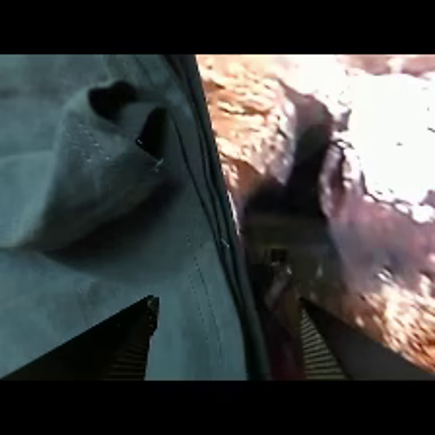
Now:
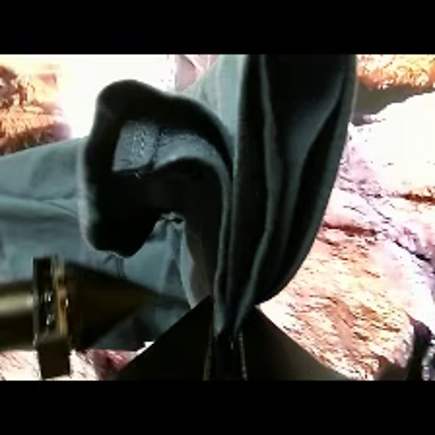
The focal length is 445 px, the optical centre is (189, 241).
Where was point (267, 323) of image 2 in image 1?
on the gripper
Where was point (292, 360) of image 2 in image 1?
on the gripper
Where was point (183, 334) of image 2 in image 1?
on the gripper
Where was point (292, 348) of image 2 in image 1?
on the gripper
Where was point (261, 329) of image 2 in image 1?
on the gripper
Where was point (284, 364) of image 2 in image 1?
on the gripper
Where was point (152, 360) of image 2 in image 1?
on the gripper
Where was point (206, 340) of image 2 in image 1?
on the gripper
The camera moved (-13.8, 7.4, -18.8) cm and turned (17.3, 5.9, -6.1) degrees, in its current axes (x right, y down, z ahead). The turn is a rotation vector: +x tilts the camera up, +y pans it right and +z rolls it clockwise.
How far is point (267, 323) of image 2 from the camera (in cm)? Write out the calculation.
In image 1: it moves with the camera, so can't triangulate
Depth ≈ 13.8 cm
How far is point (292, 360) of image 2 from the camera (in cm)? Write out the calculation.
In image 1: it moves with the camera, so can't triangulate
Depth ≈ 11.3 cm
